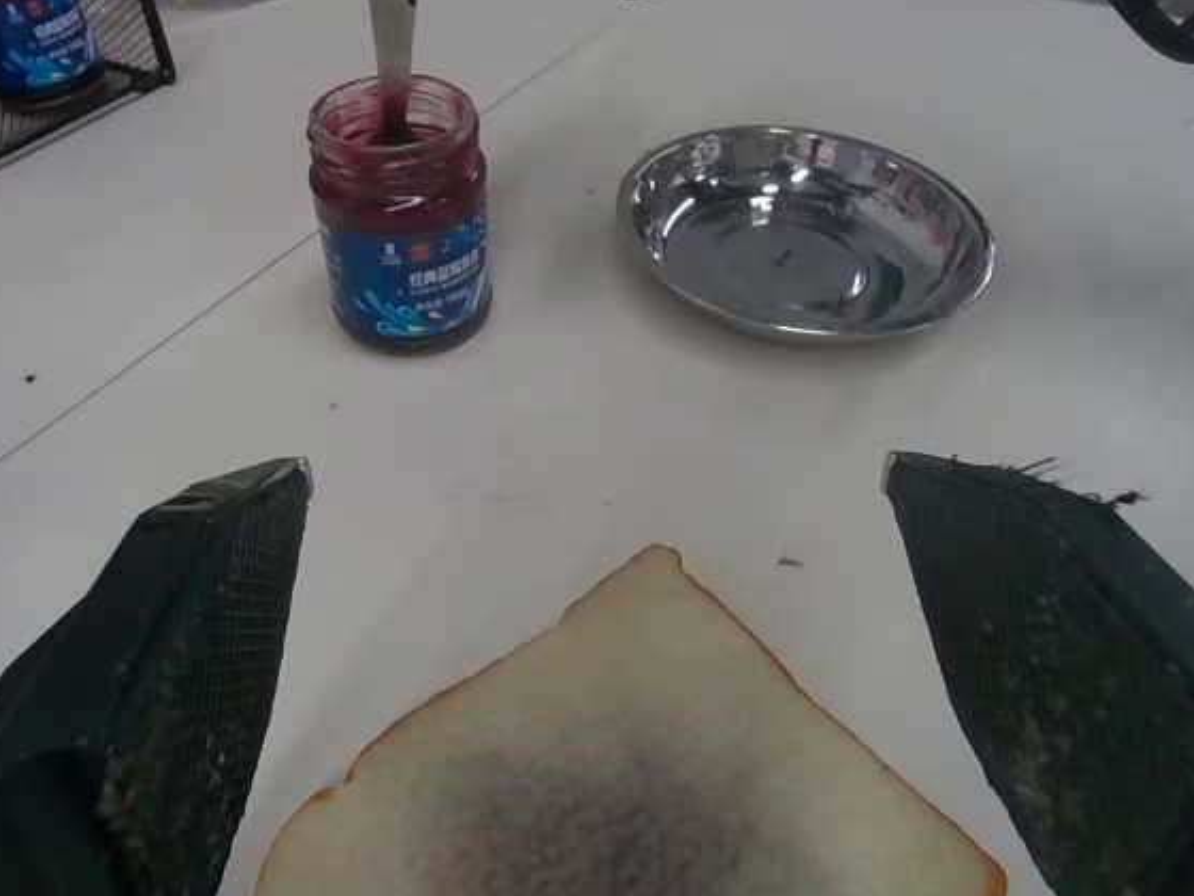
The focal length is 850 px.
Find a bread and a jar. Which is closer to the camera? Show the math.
Bread: pixel (638, 764), depth ≈ 18.5 cm
Jar: pixel (399, 205), depth ≈ 25.2 cm
Comparison: 18.5 < 25.2
Answer: bread
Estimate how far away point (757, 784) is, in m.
0.182
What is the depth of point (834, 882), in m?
0.168
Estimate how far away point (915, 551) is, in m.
0.098
